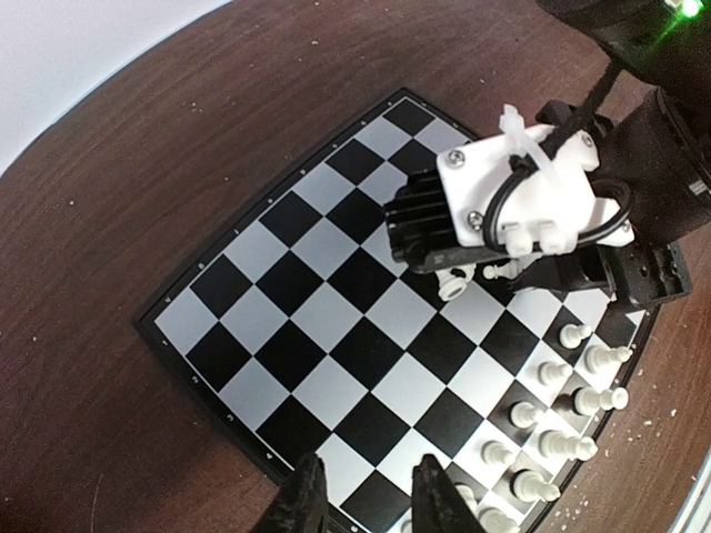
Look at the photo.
The distance between the lens and the spot at pixel <471, 61> is 33 cm.
From the viewpoint, the spot at pixel <38, 298> is farther than the spot at pixel <517, 192> by approximately 11 cm.
The distance from the camera to the spot at pixel <339, 51> is 33 cm.
The spot at pixel <154, 434> sits 21 cm from the camera.
The scene depth at the spot at pixel <100, 428> is 20 cm.
Going straight from the spot at pixel <471, 61> to the spot at pixel <38, 298> covers 46 cm.
The spot at pixel <287, 303> sits 22 cm from the camera.
